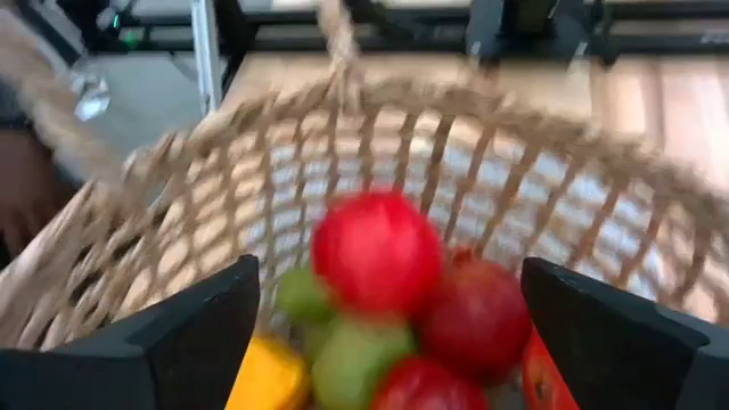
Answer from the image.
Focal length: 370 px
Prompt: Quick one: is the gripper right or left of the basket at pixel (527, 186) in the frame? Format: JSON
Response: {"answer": "left"}

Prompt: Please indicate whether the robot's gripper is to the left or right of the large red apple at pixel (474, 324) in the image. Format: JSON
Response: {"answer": "left"}

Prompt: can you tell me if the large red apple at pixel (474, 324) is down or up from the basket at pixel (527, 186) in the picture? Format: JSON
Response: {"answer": "down"}

